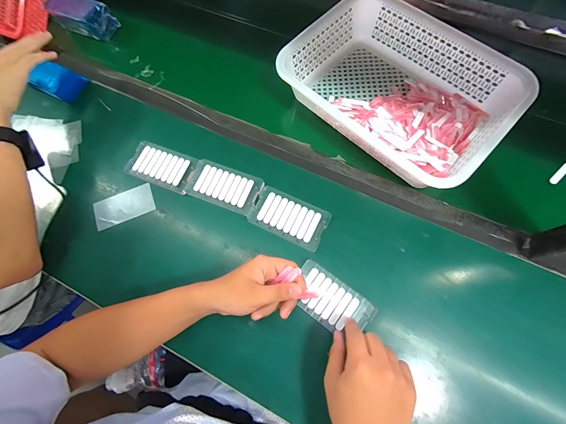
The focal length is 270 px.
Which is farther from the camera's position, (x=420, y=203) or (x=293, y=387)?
(x=420, y=203)

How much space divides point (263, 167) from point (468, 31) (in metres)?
0.561

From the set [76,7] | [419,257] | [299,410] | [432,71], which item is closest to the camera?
[299,410]

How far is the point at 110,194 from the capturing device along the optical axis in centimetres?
48.6

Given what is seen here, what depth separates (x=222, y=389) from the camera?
16.07 inches

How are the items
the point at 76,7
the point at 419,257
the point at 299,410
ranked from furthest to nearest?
the point at 76,7
the point at 419,257
the point at 299,410

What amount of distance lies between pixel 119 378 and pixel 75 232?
260mm

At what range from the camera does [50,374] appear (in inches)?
12.32

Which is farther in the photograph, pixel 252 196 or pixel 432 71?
pixel 432 71

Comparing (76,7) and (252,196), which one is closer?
(252,196)

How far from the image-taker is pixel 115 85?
0.565 meters

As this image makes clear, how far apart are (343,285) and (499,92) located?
423mm

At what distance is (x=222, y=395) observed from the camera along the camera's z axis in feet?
1.310

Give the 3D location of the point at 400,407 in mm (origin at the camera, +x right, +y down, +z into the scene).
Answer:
(121, 202, 273)

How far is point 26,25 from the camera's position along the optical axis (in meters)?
0.619

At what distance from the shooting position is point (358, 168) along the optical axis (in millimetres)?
470

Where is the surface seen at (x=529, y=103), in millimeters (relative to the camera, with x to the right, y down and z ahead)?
(372, -163, 400)

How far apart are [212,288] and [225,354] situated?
0.113 meters

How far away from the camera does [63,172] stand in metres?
0.510

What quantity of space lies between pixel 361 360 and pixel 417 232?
216 mm

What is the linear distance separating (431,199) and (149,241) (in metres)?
0.475

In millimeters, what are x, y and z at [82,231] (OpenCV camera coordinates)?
(-338, 32, 465)

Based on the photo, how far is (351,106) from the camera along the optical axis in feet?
1.680
